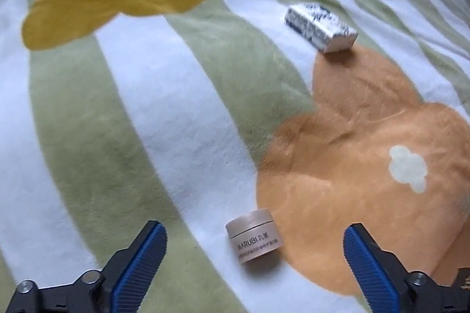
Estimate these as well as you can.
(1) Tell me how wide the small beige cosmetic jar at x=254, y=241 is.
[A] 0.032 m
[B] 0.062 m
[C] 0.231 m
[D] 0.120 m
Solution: A
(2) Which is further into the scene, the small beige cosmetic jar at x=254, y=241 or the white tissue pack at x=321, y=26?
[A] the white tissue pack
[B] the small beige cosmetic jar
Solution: A
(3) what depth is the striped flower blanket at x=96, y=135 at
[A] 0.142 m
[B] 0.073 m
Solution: A
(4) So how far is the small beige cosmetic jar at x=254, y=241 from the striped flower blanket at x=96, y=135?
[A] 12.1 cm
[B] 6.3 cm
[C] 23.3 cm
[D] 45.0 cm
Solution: A
